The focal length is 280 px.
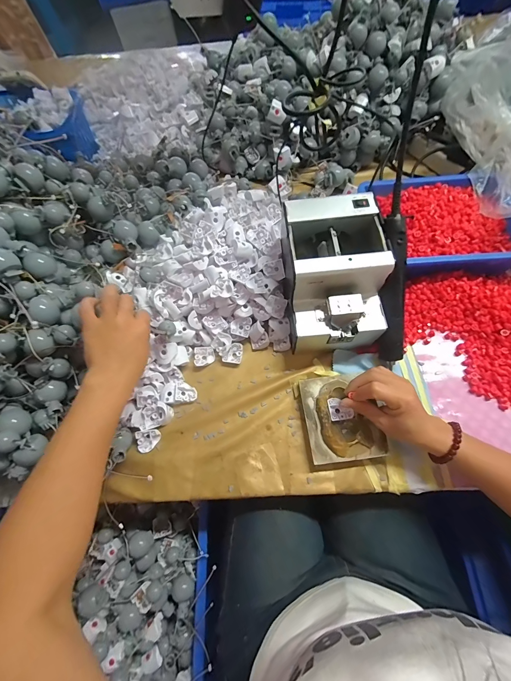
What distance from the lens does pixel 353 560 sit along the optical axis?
0.429 m

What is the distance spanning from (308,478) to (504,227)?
509 mm

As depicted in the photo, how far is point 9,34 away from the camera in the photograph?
90.3 centimetres

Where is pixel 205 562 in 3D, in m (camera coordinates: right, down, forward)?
(-0.087, 0.386, 0.492)

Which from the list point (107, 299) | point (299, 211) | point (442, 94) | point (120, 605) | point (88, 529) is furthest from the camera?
point (442, 94)

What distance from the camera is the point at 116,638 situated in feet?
1.397

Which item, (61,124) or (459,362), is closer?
(459,362)

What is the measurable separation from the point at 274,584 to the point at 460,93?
0.889 meters

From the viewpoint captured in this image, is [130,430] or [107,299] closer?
[107,299]

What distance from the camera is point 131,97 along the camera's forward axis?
0.741 metres

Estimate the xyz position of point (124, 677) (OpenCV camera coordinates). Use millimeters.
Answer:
(-188, 485, 408)

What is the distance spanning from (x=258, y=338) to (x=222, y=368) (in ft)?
0.245

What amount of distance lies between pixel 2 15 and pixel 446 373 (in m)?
1.582

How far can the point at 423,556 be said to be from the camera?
420 mm

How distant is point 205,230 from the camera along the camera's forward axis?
458mm

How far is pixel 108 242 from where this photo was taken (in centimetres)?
44.9

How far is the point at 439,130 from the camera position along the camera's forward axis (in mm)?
600

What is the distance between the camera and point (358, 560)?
1.397ft

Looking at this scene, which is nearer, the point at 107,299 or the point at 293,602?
the point at 107,299

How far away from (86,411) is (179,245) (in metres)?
0.287

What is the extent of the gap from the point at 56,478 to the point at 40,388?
0.546 ft

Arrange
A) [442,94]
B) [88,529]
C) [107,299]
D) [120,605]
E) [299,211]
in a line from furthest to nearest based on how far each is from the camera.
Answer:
[442,94] → [120,605] → [299,211] → [107,299] → [88,529]

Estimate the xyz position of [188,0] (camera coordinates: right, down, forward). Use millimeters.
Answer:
(-91, -460, 383)
